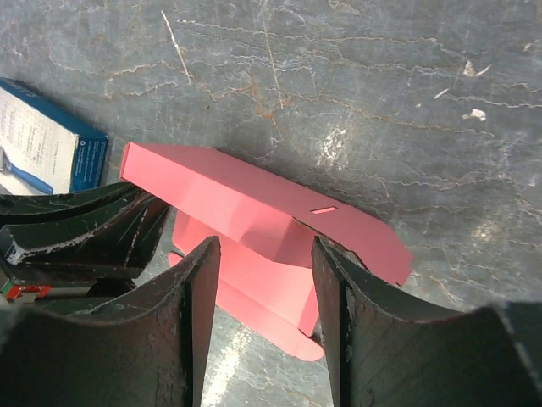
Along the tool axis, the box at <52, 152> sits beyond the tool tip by 16.9 centimetres.
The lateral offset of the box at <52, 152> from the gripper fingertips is 21.2 centimetres left.
